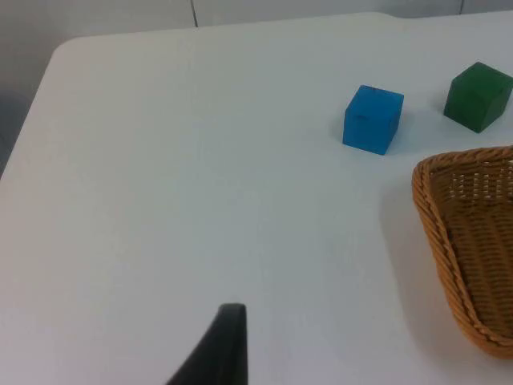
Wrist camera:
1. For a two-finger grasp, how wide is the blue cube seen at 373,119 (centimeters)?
6.2 centimeters.
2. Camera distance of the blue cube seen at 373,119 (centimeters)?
51.7 centimeters.
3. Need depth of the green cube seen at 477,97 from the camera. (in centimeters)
53.0 centimeters.
